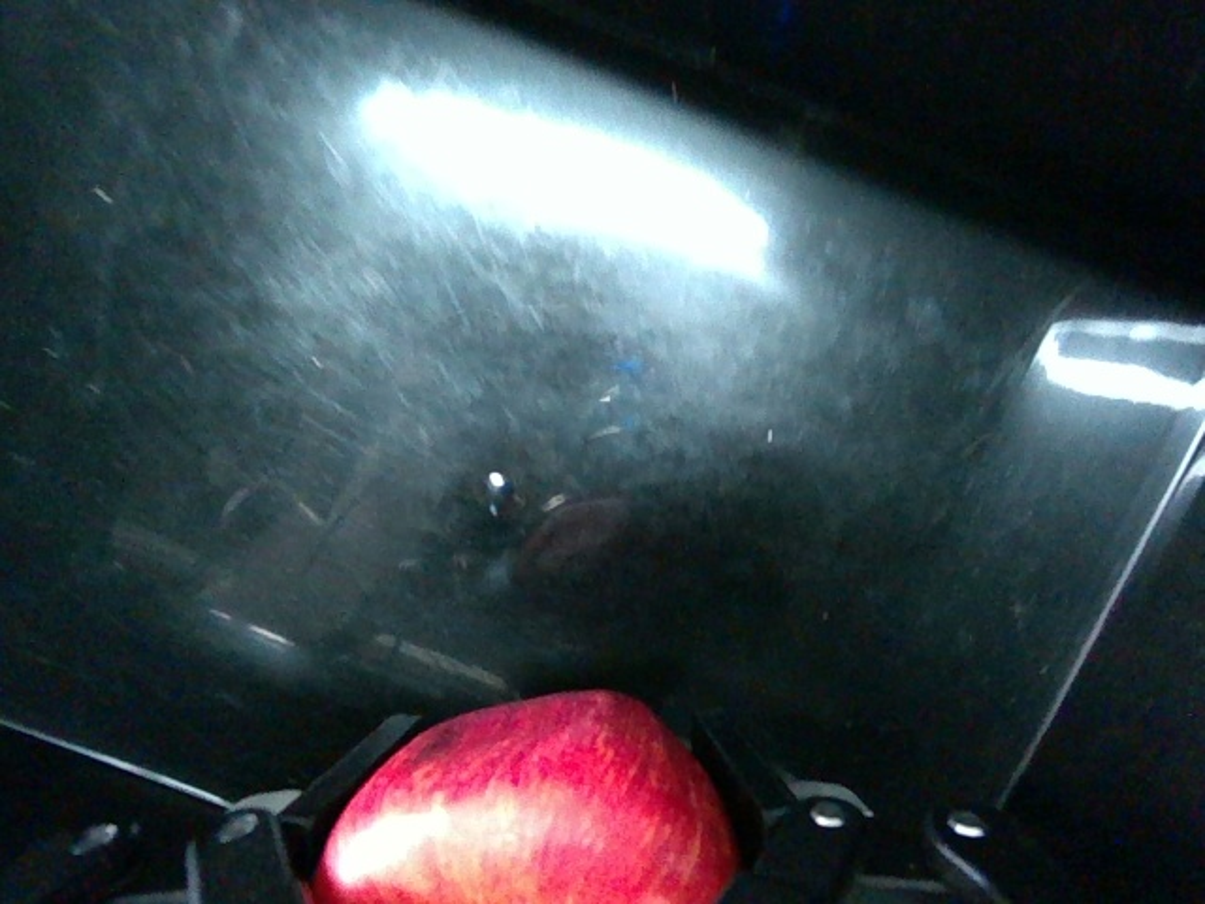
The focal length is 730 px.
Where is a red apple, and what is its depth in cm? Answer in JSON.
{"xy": [558, 799], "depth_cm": 10.2}
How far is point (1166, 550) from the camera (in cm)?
16.7
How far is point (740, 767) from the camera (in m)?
0.124
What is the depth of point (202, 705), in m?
0.189
